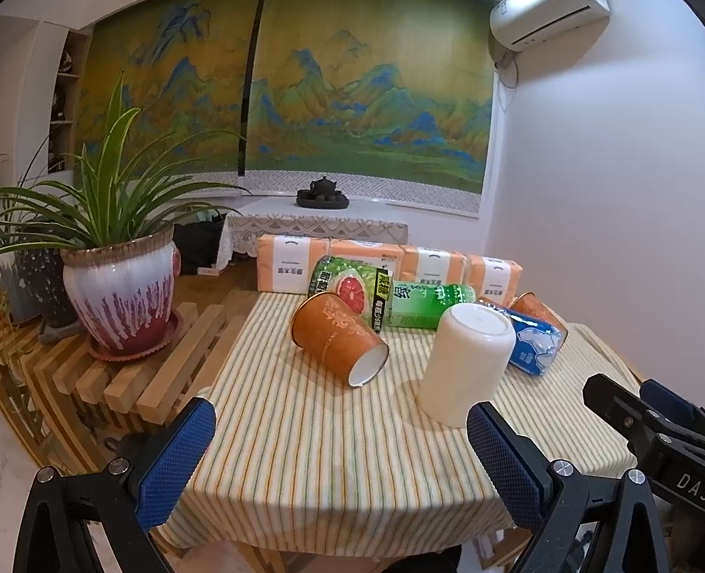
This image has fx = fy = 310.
What is the distance between the camera and the green bottle at pixel (420, 304)? Roughly 40.1 centimeters.
What is the distance between the camera and the grapefruit-label bottle at pixel (346, 285)? Roughly 37.4 centimeters.
What is the distance between the camera and the white cup at pixel (465, 364)? Roughly 23.3 centimeters.
What is the distance between the camera and the potted plant at pixel (122, 289)? Roughly 26.0 centimeters.
What is the distance between the camera and the striped tablecloth at pixel (311, 449)? Roughly 21.9 centimeters.
